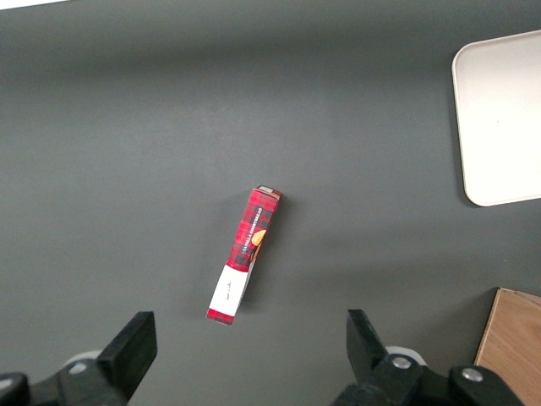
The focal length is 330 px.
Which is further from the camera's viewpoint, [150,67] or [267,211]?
[150,67]

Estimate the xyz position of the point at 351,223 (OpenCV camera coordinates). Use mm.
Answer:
(133, 28, 559)

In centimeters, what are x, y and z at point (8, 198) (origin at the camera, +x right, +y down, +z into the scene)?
(-47.1, -1.6, 57.9)

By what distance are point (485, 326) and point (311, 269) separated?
318 millimetres

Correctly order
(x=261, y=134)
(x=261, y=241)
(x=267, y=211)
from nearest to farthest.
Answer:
(x=267, y=211), (x=261, y=241), (x=261, y=134)

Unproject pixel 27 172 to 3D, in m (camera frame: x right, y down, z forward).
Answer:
(-0.432, -0.061, 0.573)

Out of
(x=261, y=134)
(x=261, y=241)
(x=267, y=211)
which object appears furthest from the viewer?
(x=261, y=134)

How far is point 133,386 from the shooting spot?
0.120 m

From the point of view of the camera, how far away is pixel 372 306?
58.7cm

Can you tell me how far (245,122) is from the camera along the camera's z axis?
54.9 cm

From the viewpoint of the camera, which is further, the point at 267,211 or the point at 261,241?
the point at 261,241

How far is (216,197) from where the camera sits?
22.18 inches

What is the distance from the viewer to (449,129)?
0.536 m

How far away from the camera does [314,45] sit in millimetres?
531

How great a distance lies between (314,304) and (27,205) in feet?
1.766

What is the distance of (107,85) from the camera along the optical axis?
1.811ft

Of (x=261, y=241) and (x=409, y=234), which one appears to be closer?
(x=261, y=241)

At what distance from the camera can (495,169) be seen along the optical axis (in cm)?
53.8

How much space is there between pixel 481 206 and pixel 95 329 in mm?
716

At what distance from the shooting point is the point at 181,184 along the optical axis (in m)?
0.564

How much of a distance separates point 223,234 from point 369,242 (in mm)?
252

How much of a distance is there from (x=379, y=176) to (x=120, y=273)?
0.484 meters

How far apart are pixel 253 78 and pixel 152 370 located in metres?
0.575
